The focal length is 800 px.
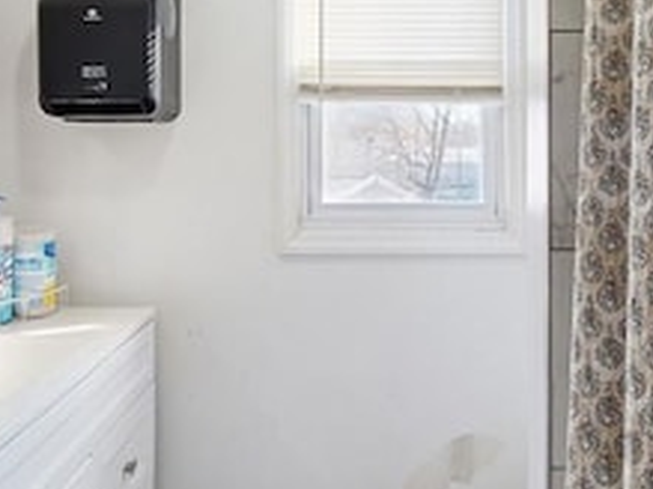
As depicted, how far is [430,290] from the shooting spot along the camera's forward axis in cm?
234

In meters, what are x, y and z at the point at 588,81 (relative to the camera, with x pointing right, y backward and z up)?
(0.34, -1.01, 0.21)

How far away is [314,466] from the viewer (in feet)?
7.90

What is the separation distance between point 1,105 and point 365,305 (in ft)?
3.86

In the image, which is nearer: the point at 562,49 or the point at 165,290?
the point at 562,49

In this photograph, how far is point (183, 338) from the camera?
7.81 ft

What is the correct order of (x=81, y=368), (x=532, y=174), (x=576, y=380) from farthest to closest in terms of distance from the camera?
(x=81, y=368), (x=532, y=174), (x=576, y=380)

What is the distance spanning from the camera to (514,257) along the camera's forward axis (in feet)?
7.60

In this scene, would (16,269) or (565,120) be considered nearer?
(565,120)

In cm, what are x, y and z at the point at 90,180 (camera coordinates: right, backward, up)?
(-67, -233, 19)

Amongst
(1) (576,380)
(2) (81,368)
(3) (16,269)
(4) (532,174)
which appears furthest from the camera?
(3) (16,269)

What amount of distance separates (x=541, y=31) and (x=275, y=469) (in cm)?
164

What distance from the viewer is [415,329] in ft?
7.70

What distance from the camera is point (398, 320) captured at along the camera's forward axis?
2.35 metres

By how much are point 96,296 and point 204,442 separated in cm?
52

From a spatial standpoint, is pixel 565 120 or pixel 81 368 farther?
pixel 81 368

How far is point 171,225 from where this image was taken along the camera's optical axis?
234 centimetres

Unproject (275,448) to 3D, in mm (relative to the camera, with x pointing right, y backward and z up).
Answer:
(-139, -2407, -570)

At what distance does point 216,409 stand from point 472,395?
0.74m

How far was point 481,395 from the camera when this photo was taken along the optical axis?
7.75ft

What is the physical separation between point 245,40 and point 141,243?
2.14 feet

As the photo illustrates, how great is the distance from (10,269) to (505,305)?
53.2 inches

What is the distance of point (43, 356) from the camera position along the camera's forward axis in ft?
6.20
